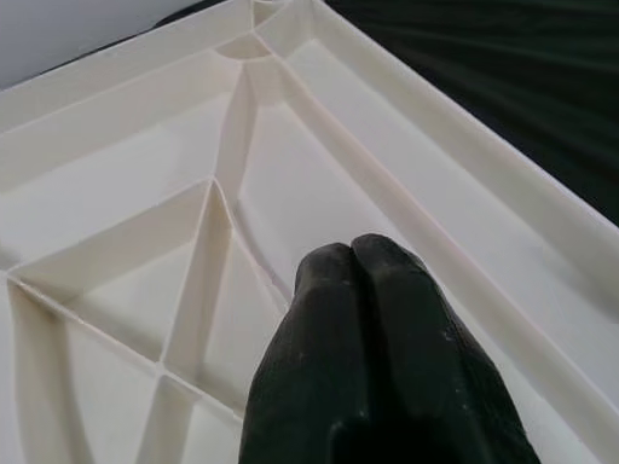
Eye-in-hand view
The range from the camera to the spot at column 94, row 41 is 13.8 in.
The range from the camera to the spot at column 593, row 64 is 12.2 in.
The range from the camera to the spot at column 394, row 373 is 2.4 in.
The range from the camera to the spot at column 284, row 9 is 12.0 in.
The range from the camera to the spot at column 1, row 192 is 10.9 in.
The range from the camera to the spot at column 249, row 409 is 2.5 in.
